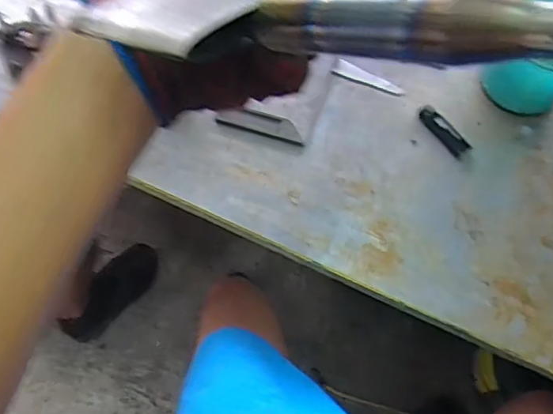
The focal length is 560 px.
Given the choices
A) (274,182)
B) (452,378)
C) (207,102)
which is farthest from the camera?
(452,378)

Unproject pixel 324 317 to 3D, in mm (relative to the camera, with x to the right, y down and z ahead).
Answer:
(114, 260, 1321)

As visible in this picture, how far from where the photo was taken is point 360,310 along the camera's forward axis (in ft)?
4.36

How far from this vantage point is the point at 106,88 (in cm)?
26.2

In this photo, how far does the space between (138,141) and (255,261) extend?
3.732 ft

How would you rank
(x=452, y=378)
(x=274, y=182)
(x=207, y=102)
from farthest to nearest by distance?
(x=452, y=378)
(x=274, y=182)
(x=207, y=102)

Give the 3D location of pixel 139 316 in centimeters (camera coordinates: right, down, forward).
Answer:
(-31.2, 25.1, 130.3)

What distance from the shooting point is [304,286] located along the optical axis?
1.34 metres

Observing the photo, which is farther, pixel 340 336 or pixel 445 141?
pixel 340 336

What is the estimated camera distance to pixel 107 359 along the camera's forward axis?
129.0 cm

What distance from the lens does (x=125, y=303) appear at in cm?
131.8

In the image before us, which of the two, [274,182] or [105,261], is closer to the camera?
[274,182]

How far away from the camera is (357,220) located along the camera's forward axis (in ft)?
2.07

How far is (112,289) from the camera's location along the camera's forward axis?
4.305ft

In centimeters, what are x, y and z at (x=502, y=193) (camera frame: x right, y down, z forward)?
(26.2, -1.6, 64.1)

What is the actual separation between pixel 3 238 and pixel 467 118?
572mm

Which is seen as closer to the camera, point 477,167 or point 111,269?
point 477,167

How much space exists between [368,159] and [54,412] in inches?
37.87

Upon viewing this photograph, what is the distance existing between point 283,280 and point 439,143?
0.78 metres

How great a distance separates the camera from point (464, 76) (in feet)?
2.34

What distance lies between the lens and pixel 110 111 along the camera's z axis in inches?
10.39

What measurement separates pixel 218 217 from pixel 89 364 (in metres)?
0.82

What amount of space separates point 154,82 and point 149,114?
17 mm
